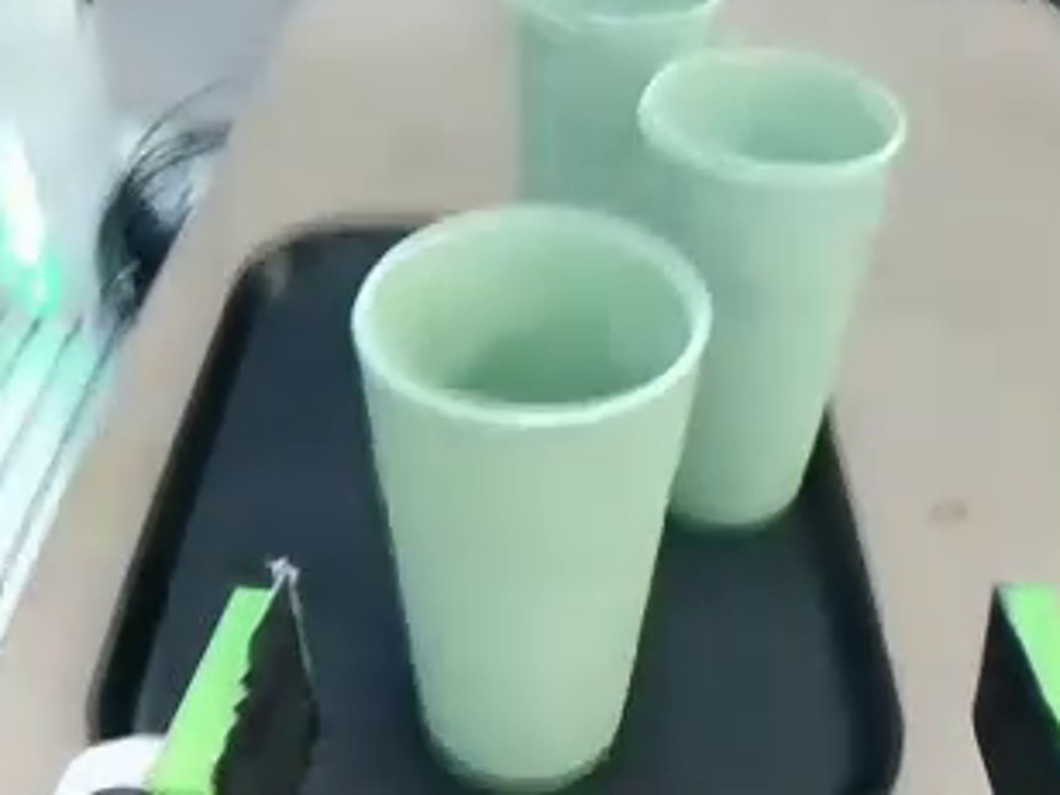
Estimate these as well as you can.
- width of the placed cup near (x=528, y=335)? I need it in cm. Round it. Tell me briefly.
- 8 centimeters
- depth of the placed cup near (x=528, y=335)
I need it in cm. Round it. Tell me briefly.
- Roughly 36 centimeters.
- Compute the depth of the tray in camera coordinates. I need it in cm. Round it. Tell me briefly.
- 38 centimeters from the camera.
